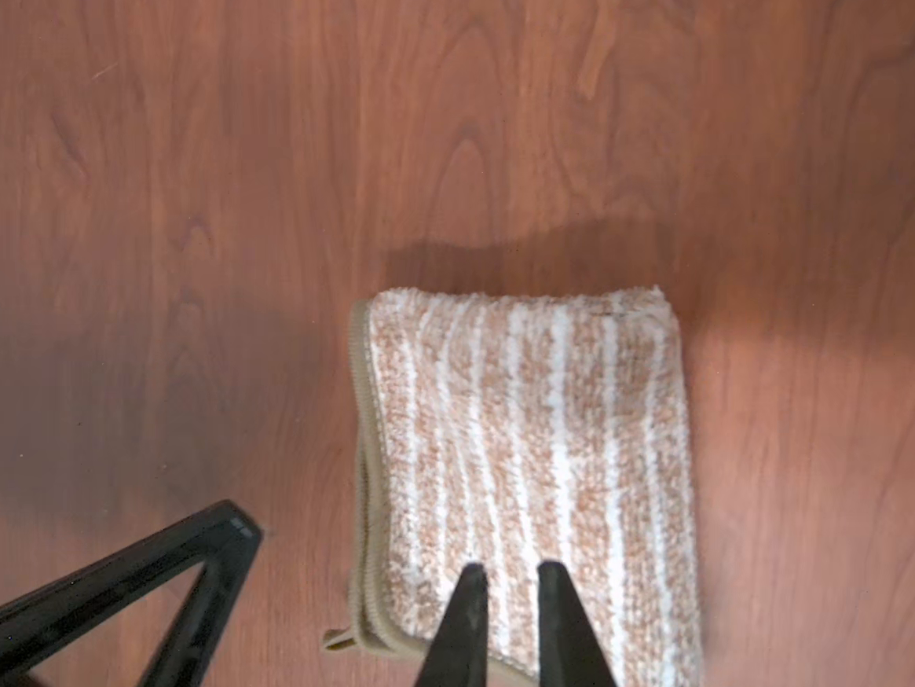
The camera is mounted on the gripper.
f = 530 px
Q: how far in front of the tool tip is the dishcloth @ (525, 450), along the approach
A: Close to 6.6 cm.
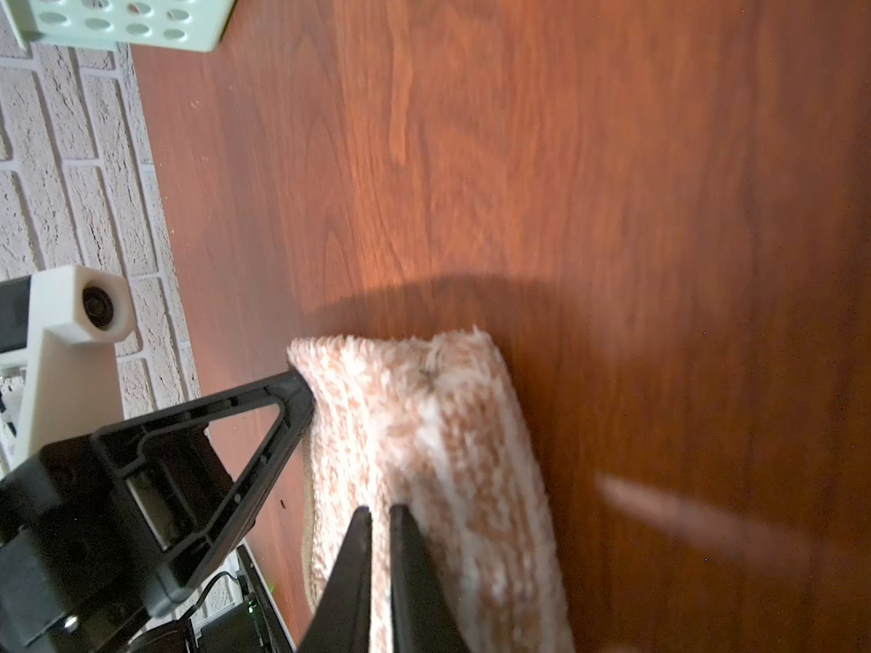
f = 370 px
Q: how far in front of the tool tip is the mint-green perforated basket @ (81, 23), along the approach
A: Close to 13.4 cm.
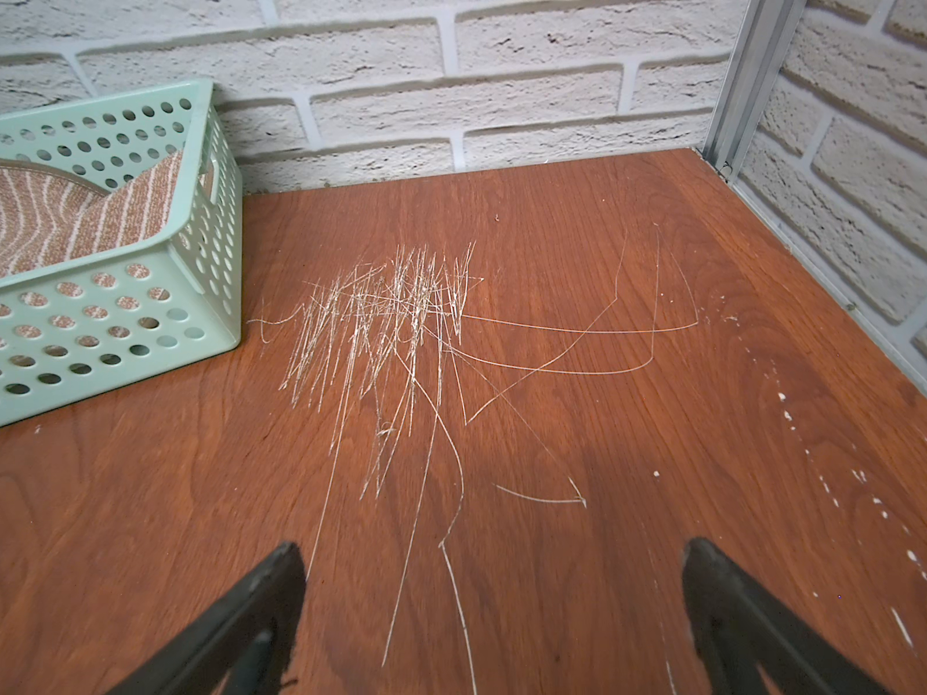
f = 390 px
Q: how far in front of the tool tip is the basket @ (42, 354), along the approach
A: Close to 11.7 cm.
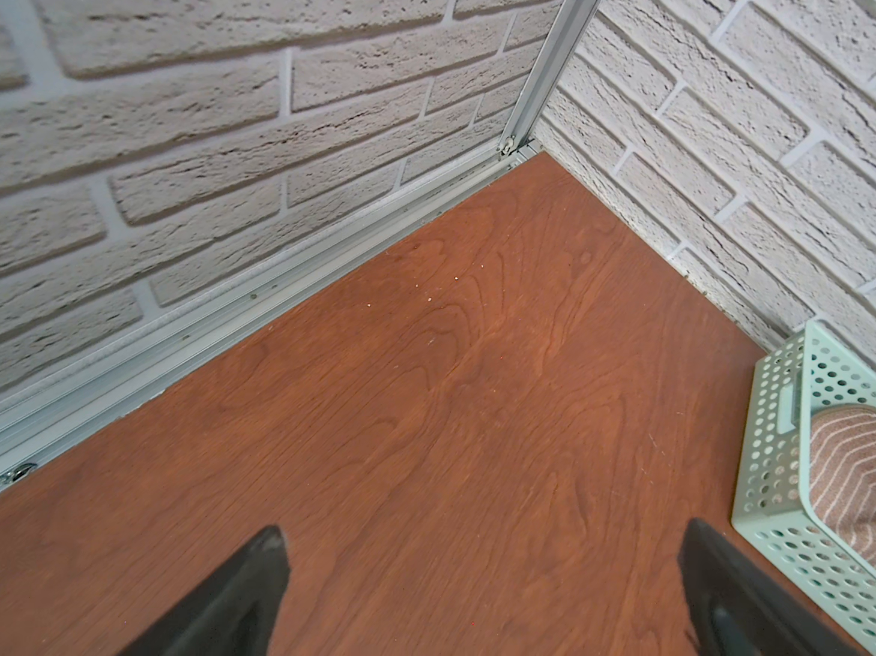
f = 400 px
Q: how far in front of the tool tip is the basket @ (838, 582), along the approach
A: Close to 14.9 cm.
